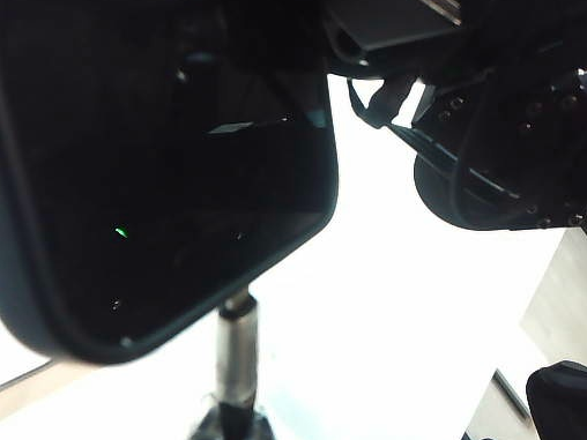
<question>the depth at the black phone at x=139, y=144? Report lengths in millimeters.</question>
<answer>approximately 66 millimeters</answer>
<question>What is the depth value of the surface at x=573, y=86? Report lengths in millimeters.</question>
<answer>approximately 201 millimeters</answer>
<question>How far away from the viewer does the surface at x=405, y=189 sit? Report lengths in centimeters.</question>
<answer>approximately 60 centimeters</answer>
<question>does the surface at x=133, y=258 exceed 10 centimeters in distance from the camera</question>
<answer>nope</answer>
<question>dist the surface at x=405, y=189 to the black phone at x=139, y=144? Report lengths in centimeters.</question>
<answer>approximately 56 centimeters</answer>
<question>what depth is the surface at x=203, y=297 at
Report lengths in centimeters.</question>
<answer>approximately 7 centimeters</answer>
